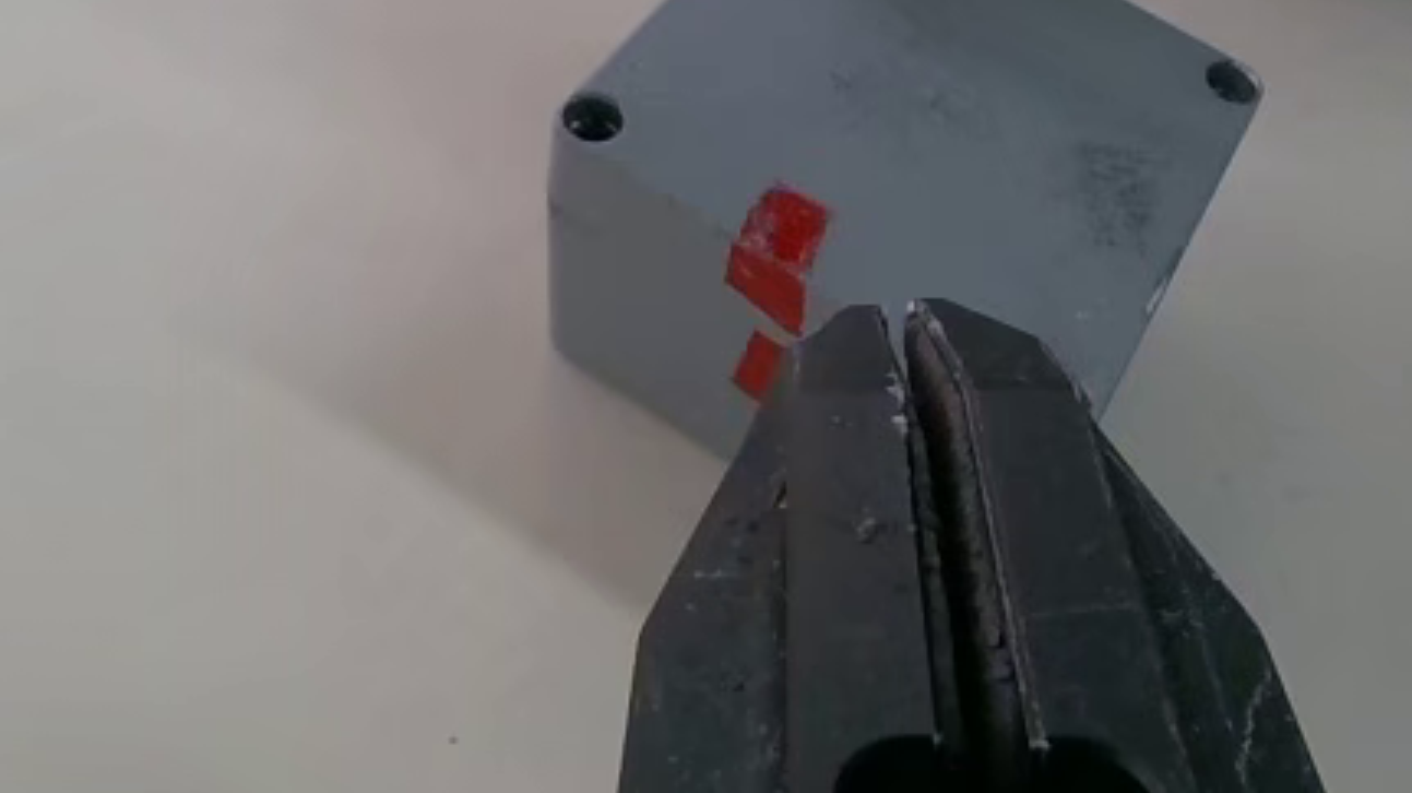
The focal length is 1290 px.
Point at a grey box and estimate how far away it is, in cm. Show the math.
Position in the image: (1010, 145)
Endpoints: (614, 57), (1134, 342)
Apparent span = √((1134 − 614)² + (342 − 57)²) = 593 px
Real span ≈ 7.6 cm
Distance from the camera = focal length × real span / apparent span = 1290 × 7.6 / 593 = 16.5 cm
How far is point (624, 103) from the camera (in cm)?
16.6
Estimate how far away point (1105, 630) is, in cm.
6.2
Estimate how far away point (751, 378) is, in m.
0.179
